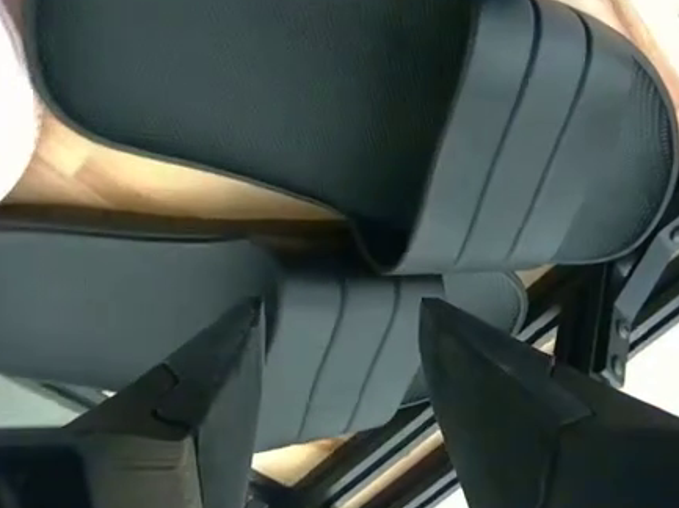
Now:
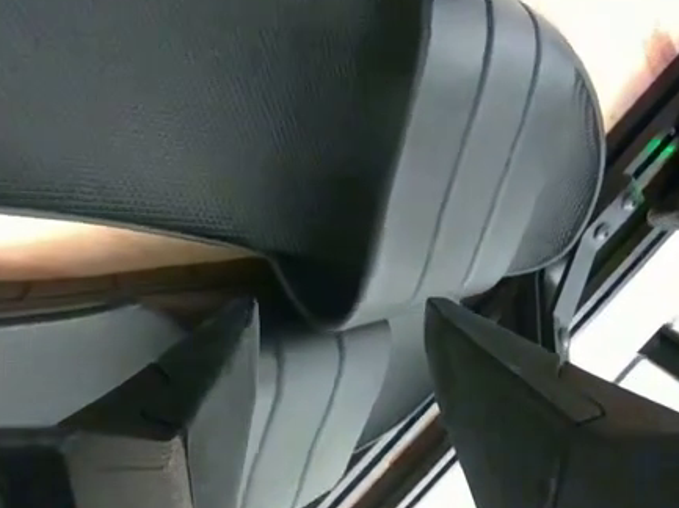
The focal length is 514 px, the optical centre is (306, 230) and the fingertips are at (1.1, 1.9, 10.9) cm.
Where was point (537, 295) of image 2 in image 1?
[602, 286]
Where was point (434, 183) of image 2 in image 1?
[477, 162]
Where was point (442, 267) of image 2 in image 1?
[485, 237]
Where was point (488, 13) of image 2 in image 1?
[536, 27]
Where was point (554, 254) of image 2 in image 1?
[621, 248]
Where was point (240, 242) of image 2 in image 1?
[327, 200]
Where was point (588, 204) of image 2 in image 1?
[659, 204]
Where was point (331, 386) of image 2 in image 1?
[387, 321]
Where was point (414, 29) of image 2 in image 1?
[466, 38]
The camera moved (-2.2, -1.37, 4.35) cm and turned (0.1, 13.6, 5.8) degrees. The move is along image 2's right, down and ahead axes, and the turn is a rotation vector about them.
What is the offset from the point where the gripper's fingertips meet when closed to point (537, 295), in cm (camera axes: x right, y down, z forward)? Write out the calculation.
In image 1: (602, 286)
Lens distortion: small
With the camera's turn undone = (602, 286) rotated by (-0.1, -13.6, -5.8) degrees = (460, 260)
Disparity in x = 460 - 537 = -77 px
Pixels from centre = 460 - 306 = 154 px
Depth = (focal length * move right - pixels from centre * move ahead) / disparity = (514 * (-2.2) - 154 * 4.35) / (-77) = (-1130.8 - 669.9) / (-77) = -1800.7 / (-77) = 23.4 cm
Right of the camera = (x - centre x) * depth / focal length = (537 - 306) * 23.4 / 514 = 10.5 cm
Down from the camera = (y - centre y) * depth / focal length = (295 - 230) * 23.4 / 514 = 3.0 cm
Offset = (right, down, depth) - fingertips = (10.5, 3.0, 23.4) - (1.1, 1.9, 10.9) = (9.4, 1.1, 12.5) cm
If I closed now, would that point be between the fingertips? no
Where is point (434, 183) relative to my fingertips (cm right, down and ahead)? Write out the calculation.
In image 1: (477, 162)
Lens distortion: small
With the camera's turn undone = (477, 162) rotated by (-0.1, -13.6, -5.8) degrees = (342, 156)
Disparity in x = 342 - 434 = -92 px
Pixels from centre = 342 - 306 = 36 px
Depth = (focal length * move right - pixels from centre * move ahead) / disparity = (514 * (-2.2) - 36 * 4.35) / (-92) = (-1130.8 - 156.6) / (-92) = -1287.4 / (-92) = 14.0 cm
Right of the camera = (x - centre x) * depth / focal length = (434 - 306) * 14.0 / 514 = 3.5 cm
Down from the camera = (y - centre y) * depth / focal length = (183 - 230) * 14.0 / 514 = -1.3 cm
Offset = (right, down, depth) - fingertips = (3.5, -1.3, 14.0) - (1.1, 1.9, 10.9) = (2.4, -3.2, 3.1) cm
If I closed now, would that point be between the fingertips? no
